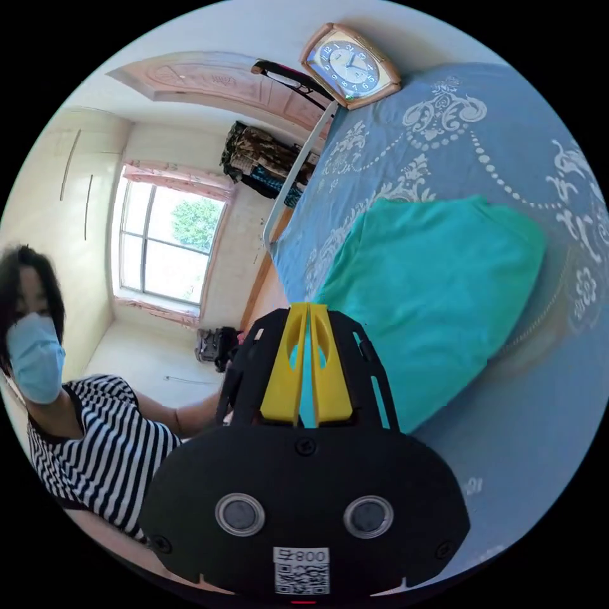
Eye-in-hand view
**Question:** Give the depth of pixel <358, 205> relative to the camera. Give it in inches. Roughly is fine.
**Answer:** 14 in

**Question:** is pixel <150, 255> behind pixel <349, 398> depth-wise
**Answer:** yes

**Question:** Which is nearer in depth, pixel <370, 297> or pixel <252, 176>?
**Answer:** pixel <370, 297>

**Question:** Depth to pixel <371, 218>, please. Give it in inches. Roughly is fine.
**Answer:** 10 in

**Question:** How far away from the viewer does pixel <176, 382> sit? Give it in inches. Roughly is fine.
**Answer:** 99 in

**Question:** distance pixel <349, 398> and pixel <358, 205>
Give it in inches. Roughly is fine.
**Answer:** 16 in

